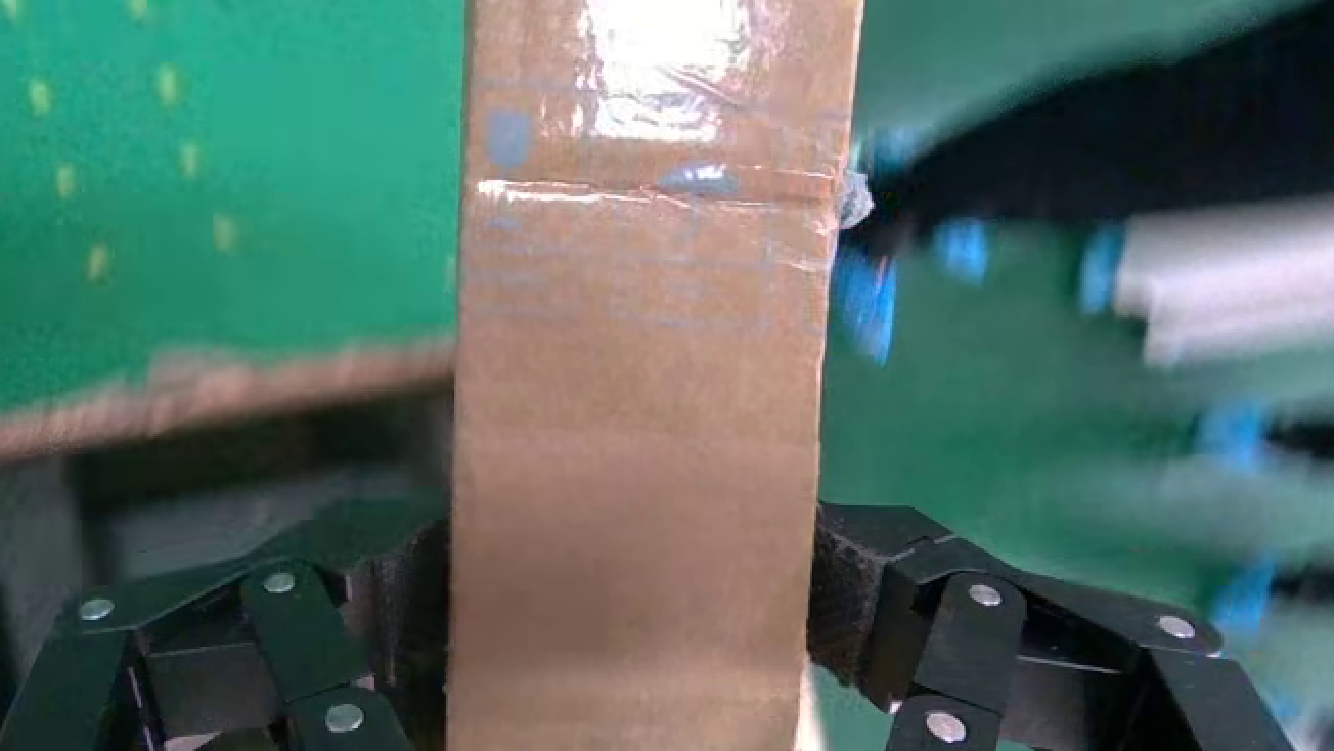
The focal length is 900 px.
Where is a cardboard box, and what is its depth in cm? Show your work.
Location: (661, 54)
Edge pixels: (456, 385), (818, 398)
Size in pixels = sqrt((818 - 456)^2 + (398 - 385)^2) = 362 px
True size: about 4.9 cm
Depth = focal length * true size / size in pixels = 900 * 4.9 / 362 = 12.2 cm
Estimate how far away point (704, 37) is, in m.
0.116
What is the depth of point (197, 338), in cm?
58.0
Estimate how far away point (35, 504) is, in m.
0.517
